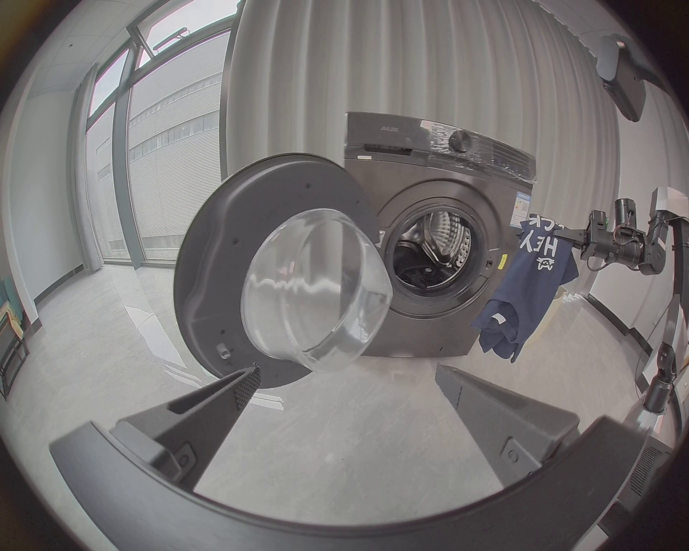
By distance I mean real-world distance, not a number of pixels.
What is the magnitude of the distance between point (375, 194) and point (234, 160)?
0.891 meters

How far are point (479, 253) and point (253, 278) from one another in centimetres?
61.1

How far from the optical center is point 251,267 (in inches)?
8.76

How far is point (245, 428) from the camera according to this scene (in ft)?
1.438

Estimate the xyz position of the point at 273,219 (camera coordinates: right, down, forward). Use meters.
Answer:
(-0.092, -0.072, 0.227)

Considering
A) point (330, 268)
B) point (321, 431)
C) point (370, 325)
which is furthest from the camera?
point (321, 431)

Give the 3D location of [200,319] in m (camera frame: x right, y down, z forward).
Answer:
(-0.173, 0.054, 0.186)

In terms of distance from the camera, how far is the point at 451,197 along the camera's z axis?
44.3 centimetres

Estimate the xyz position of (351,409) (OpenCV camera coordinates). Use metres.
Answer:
(0.024, 0.452, 0.540)

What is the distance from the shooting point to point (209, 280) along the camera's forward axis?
18.4 cm

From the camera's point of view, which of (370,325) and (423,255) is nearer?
(370,325)

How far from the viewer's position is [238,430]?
0.427m

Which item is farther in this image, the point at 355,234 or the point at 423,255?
the point at 423,255

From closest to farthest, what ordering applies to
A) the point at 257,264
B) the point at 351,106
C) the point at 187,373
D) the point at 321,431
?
the point at 257,264, the point at 321,431, the point at 187,373, the point at 351,106

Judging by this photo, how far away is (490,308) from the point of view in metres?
0.360

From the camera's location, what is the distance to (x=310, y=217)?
0.268 metres

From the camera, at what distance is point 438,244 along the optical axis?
773 mm

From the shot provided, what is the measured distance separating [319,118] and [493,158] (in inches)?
31.27

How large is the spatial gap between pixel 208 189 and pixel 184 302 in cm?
134.7

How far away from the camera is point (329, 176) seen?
0.273 meters

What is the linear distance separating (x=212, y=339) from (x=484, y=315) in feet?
1.752

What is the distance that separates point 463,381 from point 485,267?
61.2 cm
